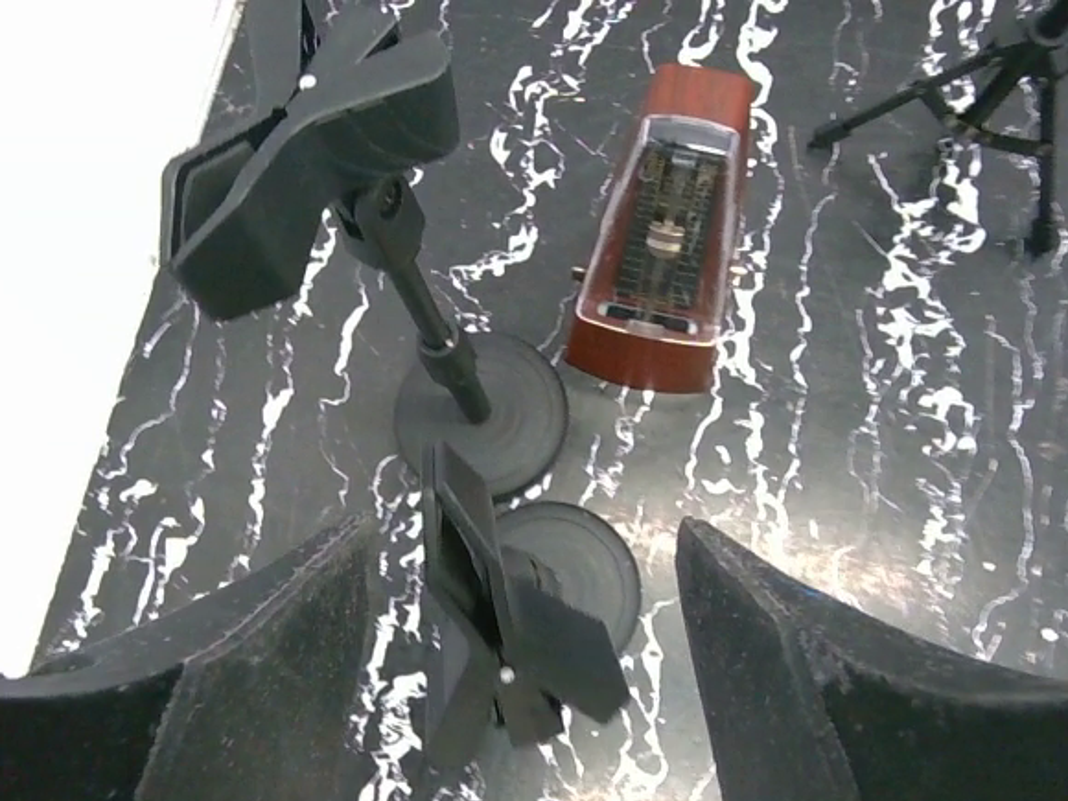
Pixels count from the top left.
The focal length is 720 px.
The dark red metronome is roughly 6.1 centimetres across.
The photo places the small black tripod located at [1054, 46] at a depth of 37.6 centimetres.
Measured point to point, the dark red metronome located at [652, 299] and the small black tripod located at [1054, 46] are 25.1 centimetres apart.
